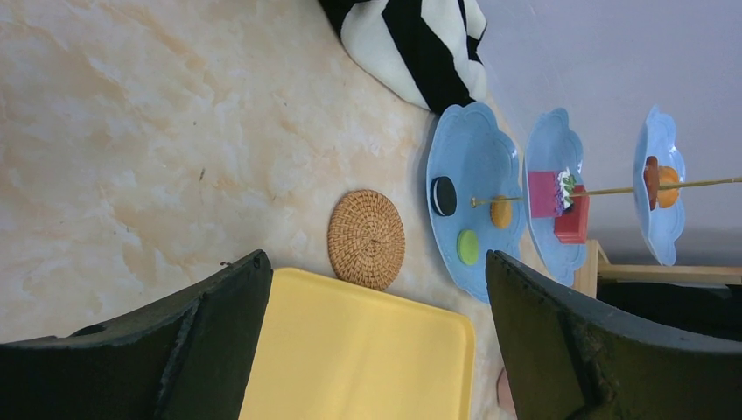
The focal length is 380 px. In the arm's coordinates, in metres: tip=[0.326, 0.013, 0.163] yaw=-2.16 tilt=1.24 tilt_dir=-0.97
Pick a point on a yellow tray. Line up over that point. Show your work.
Yellow tray: at (364, 356)
Where the gripper would land: (216, 270)
Gap right in the picture ≈ 0.138 m
Gap up in the picture ≈ -0.070 m
Picture right, in the arm's axes = (cos(yaw), sin(yaw)) = (cos(-2.16), sin(-2.16)) = (-0.556, -0.831)
Picture up, in the arm's axes = (-sin(yaw), cos(yaw)) = (0.831, -0.556)
Move = gap right × picture right + gap up × picture up = 0.138 × (-0.556, -0.831) + (-0.070) × (0.831, -0.556) = (-0.135, -0.076) m
New position = tip + move = (0.326, 0.013) + (-0.135, -0.076) = (0.191, -0.063) m
Distance to move = √((-0.135)² + (-0.076)²) = 0.155 m
Lined up to begin with (within 0.02 m)? 0.155 ≥ 0.02, so no
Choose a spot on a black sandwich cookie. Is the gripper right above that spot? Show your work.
Black sandwich cookie: at (441, 188)
Where the gripper would land: (216, 270)
Gap right in the picture ≈ 0.246 m
Gap up in the picture ≈ 0.100 m
Picture right, in the arm's axes = (cos(yaw), sin(yaw)) = (cos(-2.16), sin(-2.16)) = (-0.556, -0.831)
Picture up, in the arm's axes = (-sin(yaw), cos(yaw)) = (0.831, -0.556)
Move = gap right × picture right + gap up × picture up = 0.246 × (-0.556, -0.831) + 0.100 × (0.831, -0.556) = (-0.054, -0.260) m
New position = tip + move = (0.326, 0.013) + (-0.054, -0.260) = (0.272, -0.247) m
Distance to move = √((-0.054)² + (-0.260)²) = 0.266 m
Lined up (within 0.02 m)? 0.266 ≥ 0.02, so no
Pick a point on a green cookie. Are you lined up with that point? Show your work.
Green cookie: at (467, 244)
Where the gripper would land: (216, 270)
Gap right in the picture ≈ 0.312 m
Gap up in the picture ≈ 0.043 m
Picture right, in the arm's axes = (cos(yaw), sin(yaw)) = (cos(-2.16), sin(-2.16)) = (-0.556, -0.831)
Picture up, in the arm's axes = (-sin(yaw), cos(yaw)) = (0.831, -0.556)
Move = gap right × picture right + gap up × picture up = 0.312 × (-0.556, -0.831) + 0.043 × (0.831, -0.556) = (-0.138, -0.283) m
New position = tip + move = (0.326, 0.013) + (-0.138, -0.283) = (0.188, -0.270) m
Distance to move = √((-0.138)² + (-0.283)²) = 0.315 m
Lined up (within 0.02 m)? 0.315 ≥ 0.02, so no
